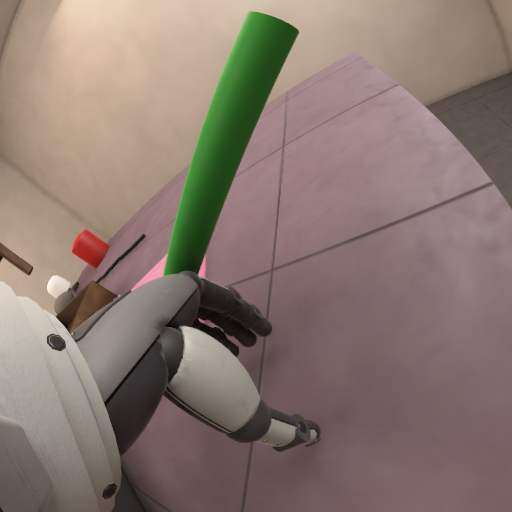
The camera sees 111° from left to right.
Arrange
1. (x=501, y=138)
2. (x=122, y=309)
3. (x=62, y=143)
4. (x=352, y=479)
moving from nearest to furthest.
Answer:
(x=122, y=309), (x=352, y=479), (x=501, y=138), (x=62, y=143)

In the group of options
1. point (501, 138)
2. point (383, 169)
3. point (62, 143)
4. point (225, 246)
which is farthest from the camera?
point (62, 143)

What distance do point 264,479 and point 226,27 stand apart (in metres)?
1.682

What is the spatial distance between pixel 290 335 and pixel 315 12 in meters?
1.557

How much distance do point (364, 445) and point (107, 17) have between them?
200.2cm

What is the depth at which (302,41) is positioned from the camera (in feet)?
3.586

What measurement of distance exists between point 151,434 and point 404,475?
225mm

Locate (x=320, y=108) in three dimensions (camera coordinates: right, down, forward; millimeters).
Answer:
(100, -230, 361)

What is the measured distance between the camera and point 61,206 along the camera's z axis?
231.0 cm

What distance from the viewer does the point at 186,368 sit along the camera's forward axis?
68mm

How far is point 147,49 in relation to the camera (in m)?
1.164

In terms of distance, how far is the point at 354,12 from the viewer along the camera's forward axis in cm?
90.1

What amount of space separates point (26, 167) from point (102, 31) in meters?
1.746

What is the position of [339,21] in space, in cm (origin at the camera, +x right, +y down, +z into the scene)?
(44.0, -123.5, 96.2)

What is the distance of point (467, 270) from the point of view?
0.375ft

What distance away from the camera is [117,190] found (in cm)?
211.5

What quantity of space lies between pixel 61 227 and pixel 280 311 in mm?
2941

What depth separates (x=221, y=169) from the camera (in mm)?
110

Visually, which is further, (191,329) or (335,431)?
(335,431)

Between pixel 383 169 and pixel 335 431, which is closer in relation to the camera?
pixel 335 431

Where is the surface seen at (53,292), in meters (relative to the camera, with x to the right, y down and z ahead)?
(-0.941, 0.170, 0.975)

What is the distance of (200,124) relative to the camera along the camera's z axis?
5.198 feet
